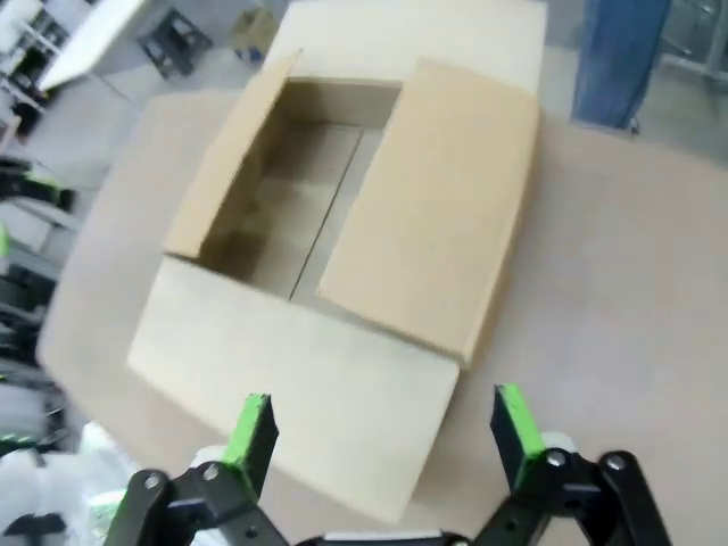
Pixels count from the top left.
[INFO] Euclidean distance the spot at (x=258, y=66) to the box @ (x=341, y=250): 1996 millimeters
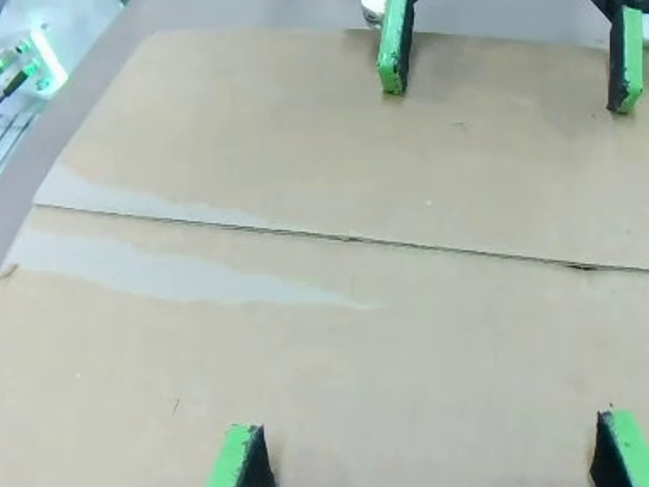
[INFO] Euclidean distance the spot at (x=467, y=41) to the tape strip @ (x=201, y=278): 151 millimeters
